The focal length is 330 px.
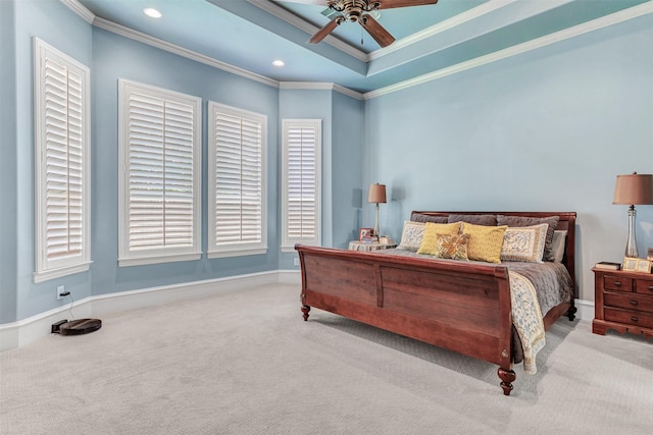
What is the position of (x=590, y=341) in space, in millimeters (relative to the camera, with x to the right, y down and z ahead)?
(2325, 1097, 2904)

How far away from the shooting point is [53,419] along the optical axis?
180 cm

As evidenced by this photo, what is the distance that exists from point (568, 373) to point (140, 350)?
326cm

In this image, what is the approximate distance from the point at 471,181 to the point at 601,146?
4.47ft

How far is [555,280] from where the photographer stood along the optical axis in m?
3.06

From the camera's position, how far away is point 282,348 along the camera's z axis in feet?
8.98

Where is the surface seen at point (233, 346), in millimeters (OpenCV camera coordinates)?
(-790, 1096, 2787)

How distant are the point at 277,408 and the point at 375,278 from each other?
1.27 m

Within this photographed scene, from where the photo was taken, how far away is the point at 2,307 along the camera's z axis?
266cm

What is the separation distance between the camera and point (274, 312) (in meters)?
3.73

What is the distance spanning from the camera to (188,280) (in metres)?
4.30

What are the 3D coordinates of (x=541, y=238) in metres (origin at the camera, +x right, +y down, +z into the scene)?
(2.19, 0.22, 3.36)

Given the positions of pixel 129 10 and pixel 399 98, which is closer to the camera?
pixel 129 10

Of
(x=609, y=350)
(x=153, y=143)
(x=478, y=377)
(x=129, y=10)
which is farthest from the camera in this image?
(x=153, y=143)

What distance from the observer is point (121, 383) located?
2.18 m

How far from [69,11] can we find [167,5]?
0.95 m

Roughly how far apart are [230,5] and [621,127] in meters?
4.15

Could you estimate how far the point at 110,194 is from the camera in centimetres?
366

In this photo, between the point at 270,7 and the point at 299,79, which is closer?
the point at 270,7

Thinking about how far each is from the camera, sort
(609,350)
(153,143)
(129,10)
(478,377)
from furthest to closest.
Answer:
(153,143) → (129,10) → (609,350) → (478,377)

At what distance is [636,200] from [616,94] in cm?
123

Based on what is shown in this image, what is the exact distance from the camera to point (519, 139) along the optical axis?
398cm

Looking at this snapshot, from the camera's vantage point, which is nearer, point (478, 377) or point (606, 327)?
point (478, 377)
